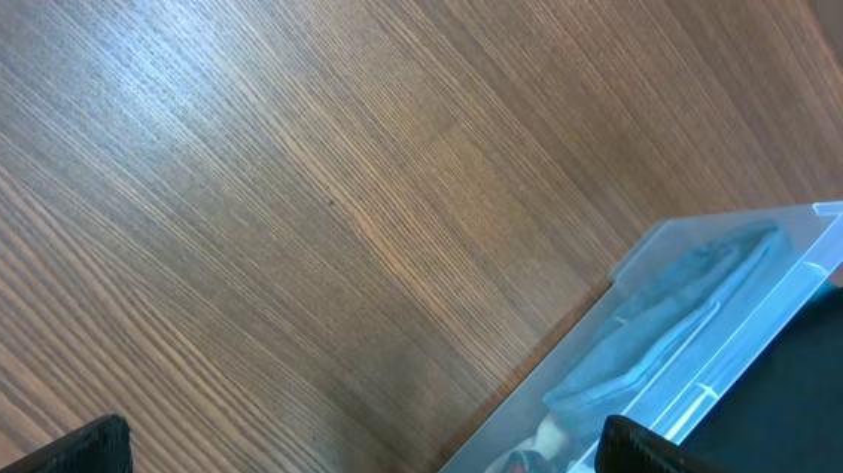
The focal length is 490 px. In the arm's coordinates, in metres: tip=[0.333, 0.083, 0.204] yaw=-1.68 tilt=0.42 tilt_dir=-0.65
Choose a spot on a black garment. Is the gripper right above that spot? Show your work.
Black garment: pixel (769, 436)
Where the gripper would land: (289, 288)
Error right in the image ≈ 0.250 m
Error up in the image ≈ -0.070 m
Image right, in the arm's axes = (cos(yaw), sin(yaw)) = (cos(-1.68), sin(-1.68)) = (-0.109, -0.994)
Image up, in the arm's axes = (-sin(yaw), cos(yaw)) = (0.994, -0.109)
Move = error right · image right + error up · image up = 0.250 · (-0.109, -0.994) + (-0.070) · (0.994, -0.109) = (-0.097, -0.241) m
New position = tip + move = (0.333, 0.083) + (-0.097, -0.241) = (0.236, -0.158) m
Distance to move = √((-0.097)² + (-0.241)²) = 0.260 m
Lined up (within 0.02 m)? 0.260 ≥ 0.02, so no
